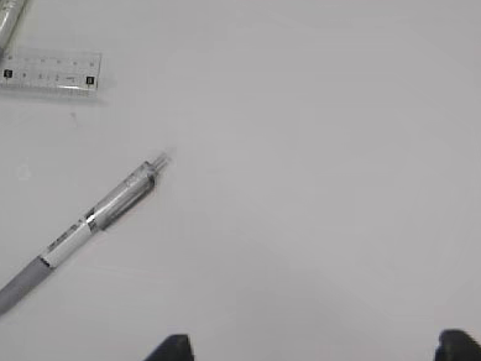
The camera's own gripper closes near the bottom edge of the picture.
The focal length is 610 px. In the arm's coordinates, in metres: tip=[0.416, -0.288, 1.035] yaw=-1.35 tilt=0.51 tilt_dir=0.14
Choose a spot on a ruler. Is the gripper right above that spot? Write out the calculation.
Ruler: pixel (27, 69)
Spot straight below the gripper: (285, 295)
Error right in the image ≈ -0.161 m
Error up in the image ≈ 0.143 m
Image right, in the arm's axes = (cos(yaw), sin(yaw)) = (cos(-1.35), sin(-1.35)) = (0.219, -0.976)
Image up, in the arm's axes = (-sin(yaw), cos(yaw)) = (0.976, 0.219)
Move = error right · image right + error up · image up = -0.161 · (0.219, -0.976) + 0.143 · (0.976, 0.219) = (0.104, 0.188) m
New position = tip + move = (0.416, -0.288) + (0.104, 0.188) = (0.520, -0.100) m
Distance to move = √(0.104² + 0.188²) = 0.215 m
Lined up (within 0.02 m)? 0.215 ≥ 0.02, so no
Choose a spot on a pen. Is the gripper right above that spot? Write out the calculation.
Pen: pixel (140, 183)
Spot straight below the gripper: (285, 295)
Error right in the image ≈ -0.089 m
Error up in the image ≈ 0.069 m
Image right, in the arm's axes = (cos(yaw), sin(yaw)) = (cos(-1.35), sin(-1.35)) = (0.219, -0.976)
Image up, in the arm's axes = (-sin(yaw), cos(yaw)) = (0.976, 0.219)
Move = error right · image right + error up · image up = -0.089 · (0.219, -0.976) + 0.069 · (0.976, 0.219) = (0.048, 0.102) m
New position = tip + move = (0.416, -0.288) + (0.048, 0.102) = (0.464, -0.186) m
Distance to move = √(0.048² + 0.102²) = 0.113 m
Lined up (within 0.02 m)? 0.113 ≥ 0.02, so no
